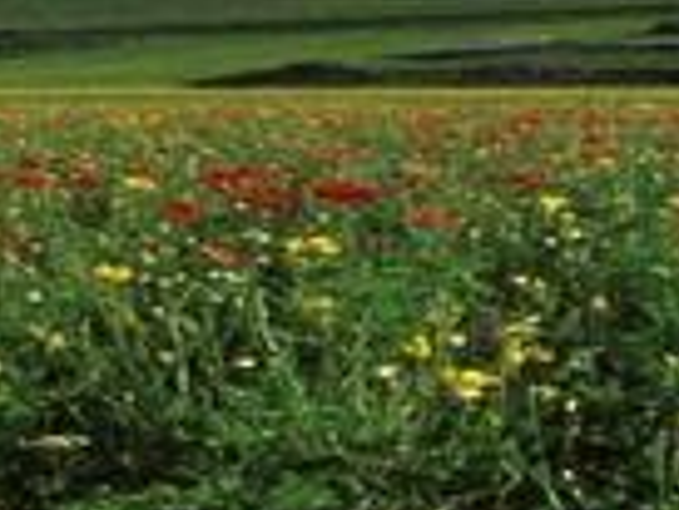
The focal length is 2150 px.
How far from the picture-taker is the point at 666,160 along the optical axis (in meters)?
12.6

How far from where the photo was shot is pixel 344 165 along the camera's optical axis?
12.3 metres

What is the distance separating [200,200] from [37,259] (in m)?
2.45

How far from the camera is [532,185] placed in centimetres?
1029

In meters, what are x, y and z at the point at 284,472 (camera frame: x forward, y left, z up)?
(3.68, 0.09, -0.37)

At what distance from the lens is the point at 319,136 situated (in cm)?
1680

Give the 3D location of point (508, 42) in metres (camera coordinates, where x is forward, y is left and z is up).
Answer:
(59.95, -4.80, 5.95)

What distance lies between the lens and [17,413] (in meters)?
4.18

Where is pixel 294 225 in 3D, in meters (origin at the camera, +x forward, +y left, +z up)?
(8.70, 0.16, 0.12)

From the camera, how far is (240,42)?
7080 cm

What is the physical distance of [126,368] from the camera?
16.0ft

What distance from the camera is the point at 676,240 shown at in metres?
7.03

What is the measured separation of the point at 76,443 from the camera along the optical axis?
13.1ft
